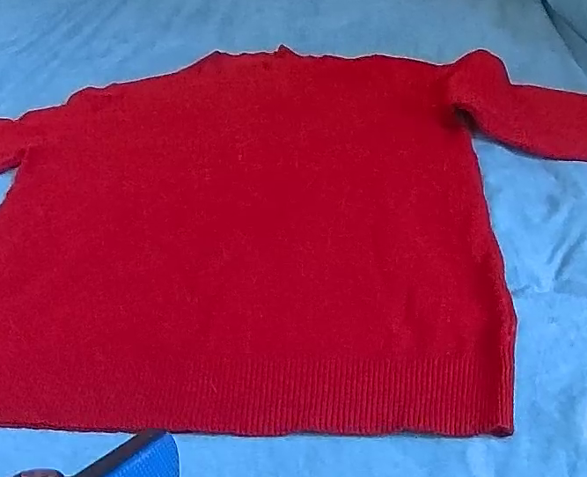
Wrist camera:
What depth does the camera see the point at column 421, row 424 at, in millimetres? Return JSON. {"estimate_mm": 363}
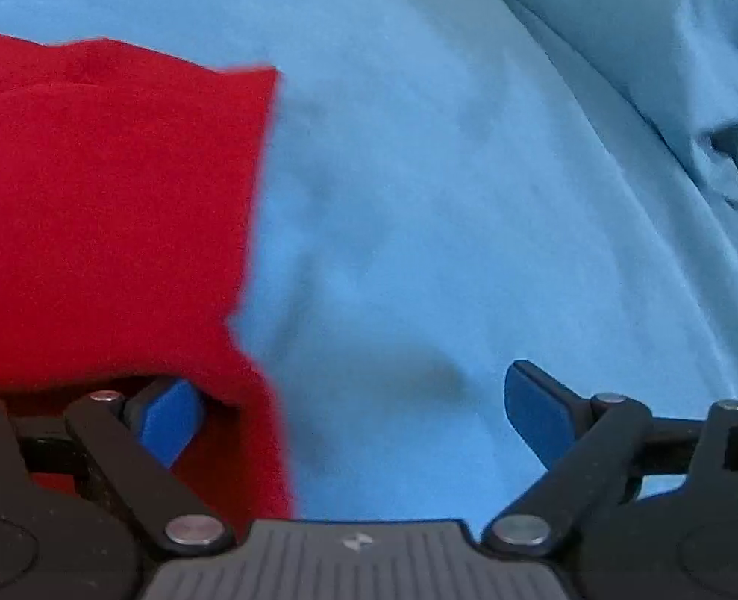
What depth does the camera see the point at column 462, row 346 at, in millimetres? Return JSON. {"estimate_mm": 155}
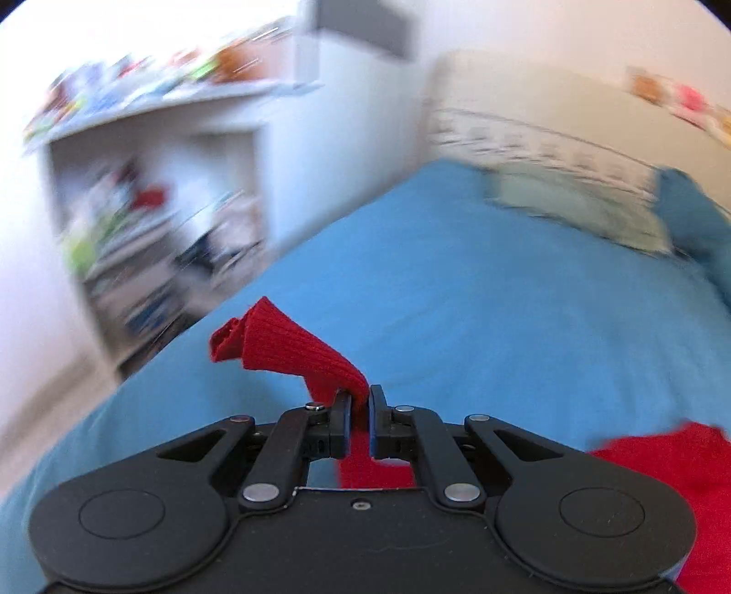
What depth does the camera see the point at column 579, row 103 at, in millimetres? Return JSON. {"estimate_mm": 967}
